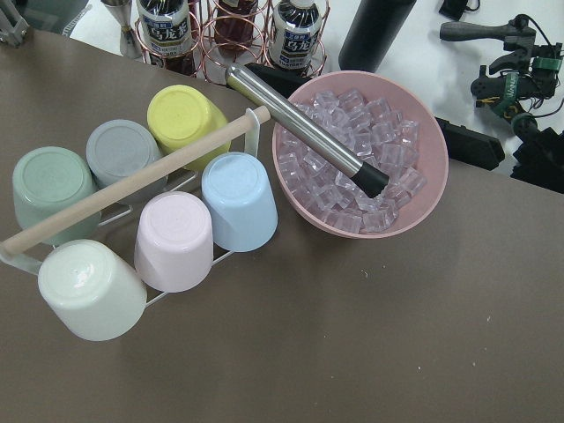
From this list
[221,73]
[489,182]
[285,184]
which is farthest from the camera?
[221,73]

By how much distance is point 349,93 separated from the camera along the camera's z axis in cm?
49.2

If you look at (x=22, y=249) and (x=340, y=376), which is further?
(x=340, y=376)

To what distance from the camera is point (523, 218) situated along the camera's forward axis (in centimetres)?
55.6

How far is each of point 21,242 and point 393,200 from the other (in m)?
0.375

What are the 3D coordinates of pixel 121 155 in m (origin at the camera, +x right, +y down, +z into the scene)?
(-0.135, -0.049, 0.343)

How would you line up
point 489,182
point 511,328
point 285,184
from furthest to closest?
point 489,182, point 511,328, point 285,184

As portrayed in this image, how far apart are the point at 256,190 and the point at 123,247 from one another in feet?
0.717

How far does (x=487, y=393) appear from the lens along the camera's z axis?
486 mm

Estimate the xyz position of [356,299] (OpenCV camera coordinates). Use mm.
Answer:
(90, 103, 497)

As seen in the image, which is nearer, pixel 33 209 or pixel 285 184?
pixel 33 209

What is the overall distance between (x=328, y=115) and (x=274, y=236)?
15.8cm

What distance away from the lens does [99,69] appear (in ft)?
1.754

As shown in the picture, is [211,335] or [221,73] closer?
[211,335]

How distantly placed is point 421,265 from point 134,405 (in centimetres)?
37.1

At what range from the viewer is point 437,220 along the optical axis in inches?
21.22

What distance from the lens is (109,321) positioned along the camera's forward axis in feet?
1.114

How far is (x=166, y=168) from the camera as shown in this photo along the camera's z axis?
1.087 feet

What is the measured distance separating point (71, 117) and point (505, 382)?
24.55 inches

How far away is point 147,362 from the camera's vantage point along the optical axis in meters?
0.447

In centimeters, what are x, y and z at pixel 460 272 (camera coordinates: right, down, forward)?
(22.7, 7.5, 52.3)

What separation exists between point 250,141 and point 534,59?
21.71 inches

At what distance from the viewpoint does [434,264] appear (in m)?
0.522
